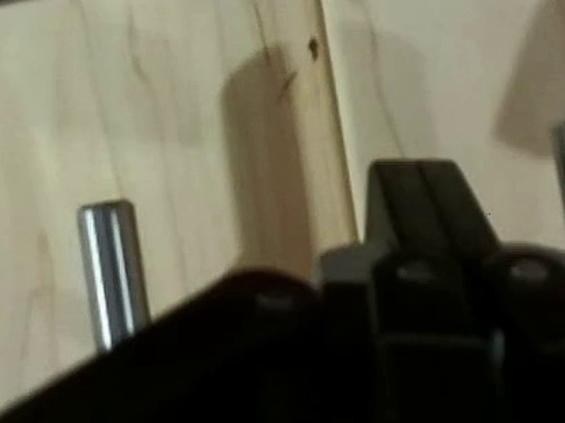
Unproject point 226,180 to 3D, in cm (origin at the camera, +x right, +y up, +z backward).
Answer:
(-1.2, 0.7, -21.8)

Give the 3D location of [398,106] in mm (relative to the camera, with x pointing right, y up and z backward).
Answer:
(22, 21, -195)

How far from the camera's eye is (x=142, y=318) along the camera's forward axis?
19.5cm

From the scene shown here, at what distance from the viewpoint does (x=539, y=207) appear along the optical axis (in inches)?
7.49

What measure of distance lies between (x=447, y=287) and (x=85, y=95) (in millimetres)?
124

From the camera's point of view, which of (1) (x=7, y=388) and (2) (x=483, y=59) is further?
(1) (x=7, y=388)

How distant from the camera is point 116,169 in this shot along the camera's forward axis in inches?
8.83

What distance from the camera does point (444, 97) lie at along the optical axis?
0.19 meters

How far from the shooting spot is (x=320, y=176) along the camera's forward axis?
8.40 inches

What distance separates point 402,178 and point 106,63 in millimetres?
92

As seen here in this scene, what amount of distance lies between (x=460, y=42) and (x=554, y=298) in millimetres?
80

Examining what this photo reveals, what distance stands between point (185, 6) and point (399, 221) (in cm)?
9.5

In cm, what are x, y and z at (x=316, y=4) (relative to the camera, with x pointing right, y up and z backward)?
(0.7, 4.5, -21.2)

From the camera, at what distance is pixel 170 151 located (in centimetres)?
22.1

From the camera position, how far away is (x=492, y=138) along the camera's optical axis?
0.19 metres

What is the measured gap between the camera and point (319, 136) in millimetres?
213

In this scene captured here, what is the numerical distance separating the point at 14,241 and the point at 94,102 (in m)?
0.04

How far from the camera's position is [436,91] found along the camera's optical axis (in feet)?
0.63
